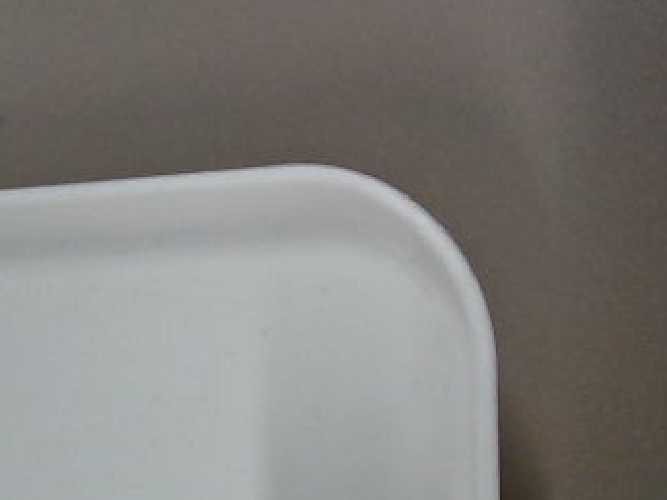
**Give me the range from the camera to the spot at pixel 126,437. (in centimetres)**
20.6

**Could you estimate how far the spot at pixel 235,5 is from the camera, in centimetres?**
24.7

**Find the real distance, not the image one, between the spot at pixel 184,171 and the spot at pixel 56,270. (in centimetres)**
4.7

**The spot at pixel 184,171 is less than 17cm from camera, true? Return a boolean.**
False

